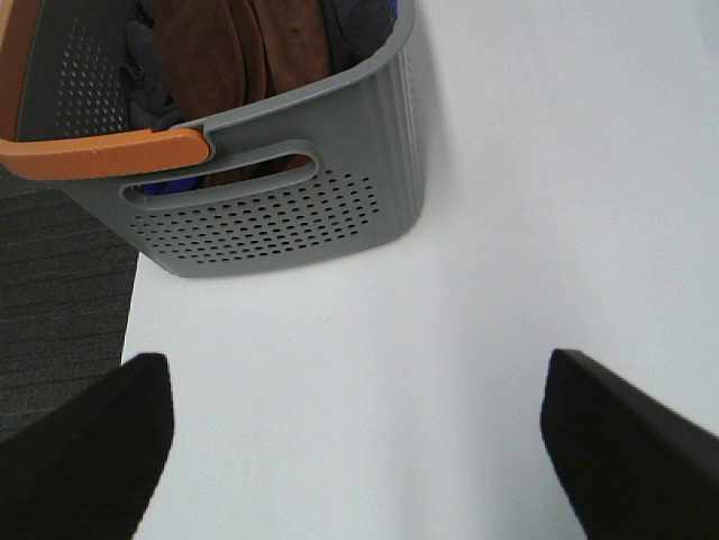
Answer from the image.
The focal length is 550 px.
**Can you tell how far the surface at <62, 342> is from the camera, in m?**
Approximately 1.368 metres

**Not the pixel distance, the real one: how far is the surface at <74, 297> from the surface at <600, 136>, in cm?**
Approximately 135.2 centimetres

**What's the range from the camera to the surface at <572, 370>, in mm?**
Approximately 107 millimetres

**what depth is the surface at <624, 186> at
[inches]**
Approximately 17.2 inches

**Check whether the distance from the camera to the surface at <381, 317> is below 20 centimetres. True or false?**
False

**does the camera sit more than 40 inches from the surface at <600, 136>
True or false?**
False

